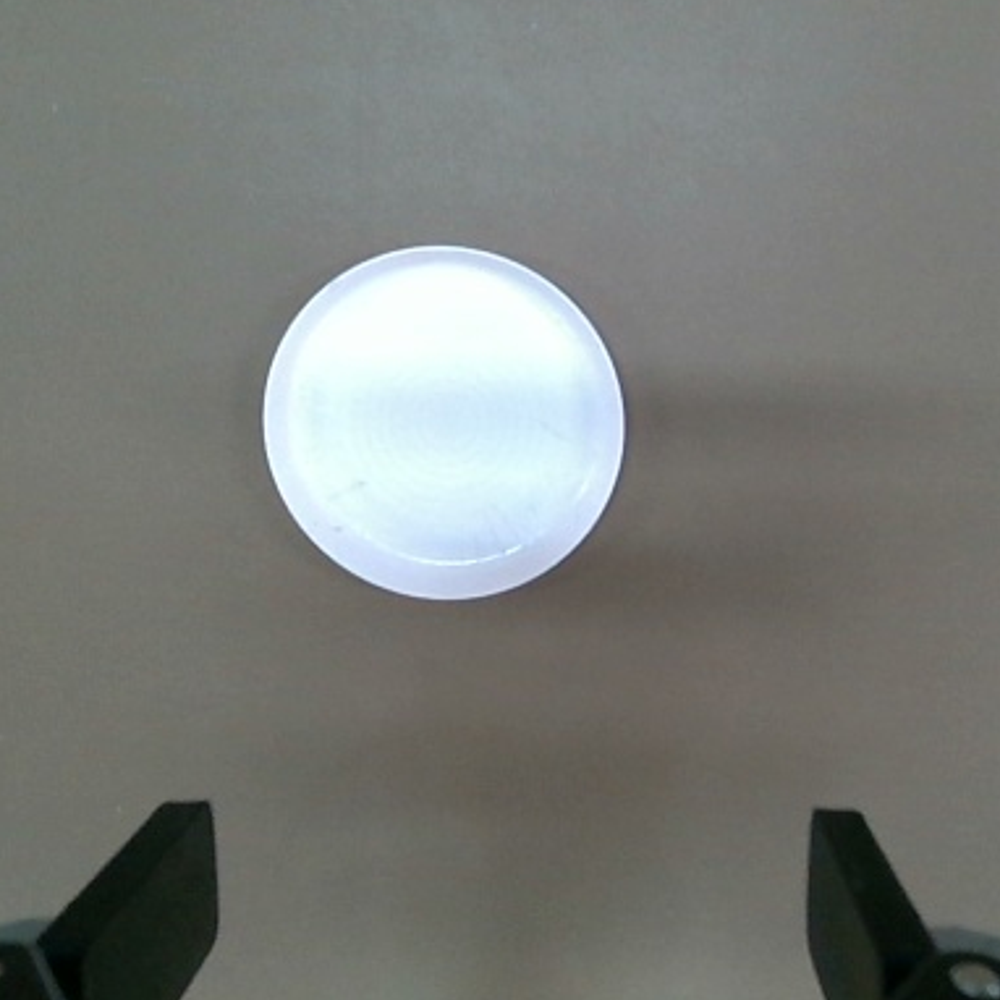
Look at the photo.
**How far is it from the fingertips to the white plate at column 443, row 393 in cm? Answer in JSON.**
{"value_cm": 38.1}

